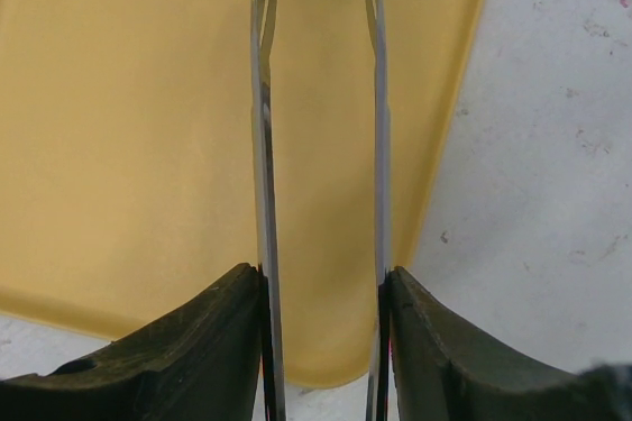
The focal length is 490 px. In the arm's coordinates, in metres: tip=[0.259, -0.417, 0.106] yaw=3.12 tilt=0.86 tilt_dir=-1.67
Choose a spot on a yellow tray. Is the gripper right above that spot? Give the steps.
Yellow tray: at (88, 212)
Where the gripper would land: (313, 248)
Error right in the image ≈ -0.107 m
Error up in the image ≈ 0.017 m
Image right, in the arm's axes = (cos(yaw), sin(yaw)) = (cos(3.12), sin(3.12)) = (-1.000, 0.022)
Image up, in the arm's axes = (-sin(yaw), cos(yaw)) = (-0.022, -1.000)
Move = error right × image right + error up × image up = -0.107 × (-1.000, 0.022) + 0.017 × (-0.022, -1.000) = (0.107, -0.019) m
Goal = tip + move = (0.259, -0.417) + (0.107, -0.019) = (0.366, -0.436) m
Length of the move = √(0.107² + (-0.019)²) = 0.109 m
Lined up (within 0.02 m)? 0.109 ≥ 0.02, so no
